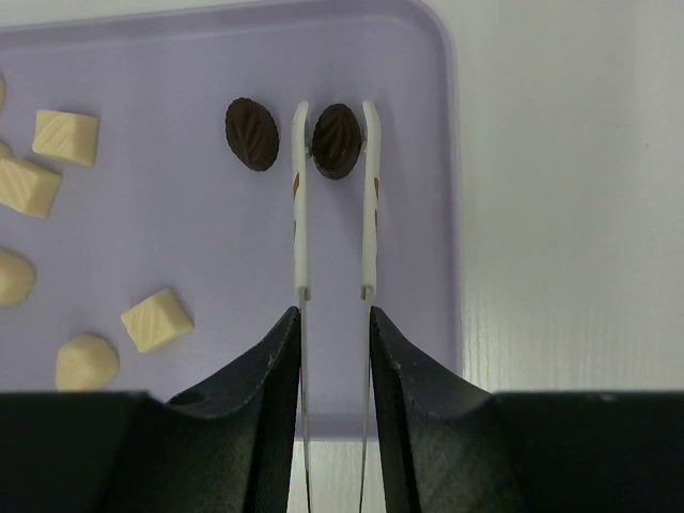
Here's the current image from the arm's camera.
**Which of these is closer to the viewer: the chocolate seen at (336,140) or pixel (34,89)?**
The chocolate seen at (336,140).

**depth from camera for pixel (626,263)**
0.205m.

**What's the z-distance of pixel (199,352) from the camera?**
0.228m.

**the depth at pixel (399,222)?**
0.214m.

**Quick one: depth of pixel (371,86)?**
0.212m.

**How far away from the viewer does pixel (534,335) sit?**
0.211m.

